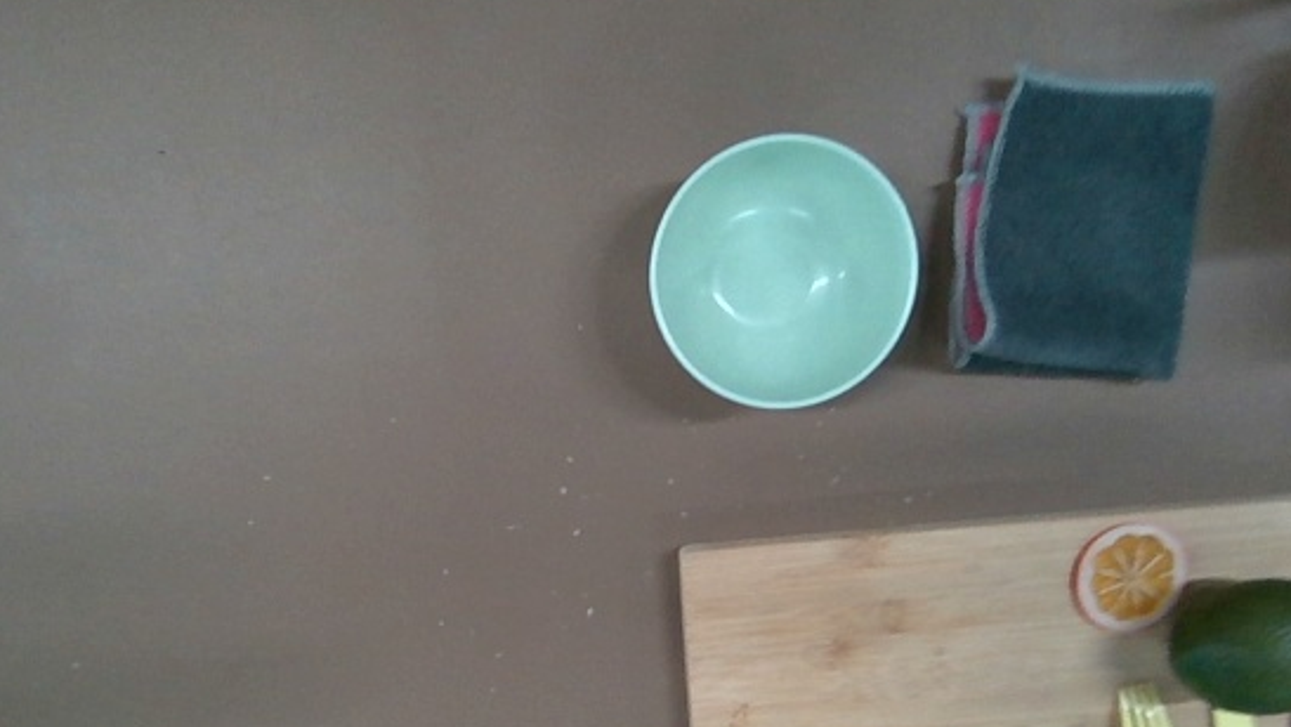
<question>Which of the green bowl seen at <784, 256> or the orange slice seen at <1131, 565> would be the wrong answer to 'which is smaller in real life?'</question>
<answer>the green bowl</answer>
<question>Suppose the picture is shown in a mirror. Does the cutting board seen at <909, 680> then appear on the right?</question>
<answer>no</answer>
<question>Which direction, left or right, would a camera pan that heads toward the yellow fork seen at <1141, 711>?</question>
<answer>right</answer>
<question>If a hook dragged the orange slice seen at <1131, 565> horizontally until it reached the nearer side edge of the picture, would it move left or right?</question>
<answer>right</answer>
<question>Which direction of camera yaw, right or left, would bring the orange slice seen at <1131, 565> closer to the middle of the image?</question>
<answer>right</answer>
